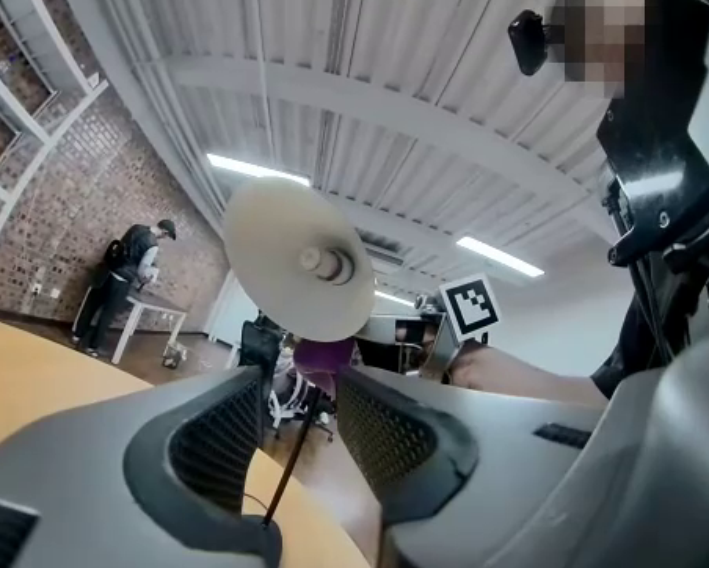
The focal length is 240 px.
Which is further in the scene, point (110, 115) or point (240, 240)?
point (110, 115)

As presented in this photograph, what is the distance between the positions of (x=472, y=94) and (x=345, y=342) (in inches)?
82.92

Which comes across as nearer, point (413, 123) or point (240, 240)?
point (240, 240)

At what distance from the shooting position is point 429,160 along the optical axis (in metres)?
2.192

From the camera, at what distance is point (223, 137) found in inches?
89.67

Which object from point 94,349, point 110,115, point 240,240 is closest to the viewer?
point 240,240

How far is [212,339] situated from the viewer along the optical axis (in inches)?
169.32

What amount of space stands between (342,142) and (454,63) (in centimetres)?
128.6

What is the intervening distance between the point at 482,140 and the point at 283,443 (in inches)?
123.58

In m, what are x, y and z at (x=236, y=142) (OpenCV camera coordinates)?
(-1.431, -1.755, 2.332)

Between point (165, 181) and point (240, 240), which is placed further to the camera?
point (165, 181)

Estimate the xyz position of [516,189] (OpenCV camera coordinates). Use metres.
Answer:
(1.779, -0.927, 2.237)

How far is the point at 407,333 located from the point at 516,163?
2.256 metres

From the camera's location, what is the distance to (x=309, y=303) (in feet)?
0.789

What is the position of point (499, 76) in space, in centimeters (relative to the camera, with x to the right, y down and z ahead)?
(113.8, -140.0, 121.8)

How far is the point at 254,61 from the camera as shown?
1.311m

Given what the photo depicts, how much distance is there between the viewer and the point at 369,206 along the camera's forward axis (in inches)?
124.81

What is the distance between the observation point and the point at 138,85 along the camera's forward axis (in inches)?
45.32

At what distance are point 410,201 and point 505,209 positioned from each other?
1167mm

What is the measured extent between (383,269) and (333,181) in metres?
2.086

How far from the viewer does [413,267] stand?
4.754 m

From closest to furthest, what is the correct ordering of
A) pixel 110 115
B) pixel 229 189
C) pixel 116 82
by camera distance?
1. pixel 116 82
2. pixel 110 115
3. pixel 229 189

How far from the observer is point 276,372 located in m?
1.899
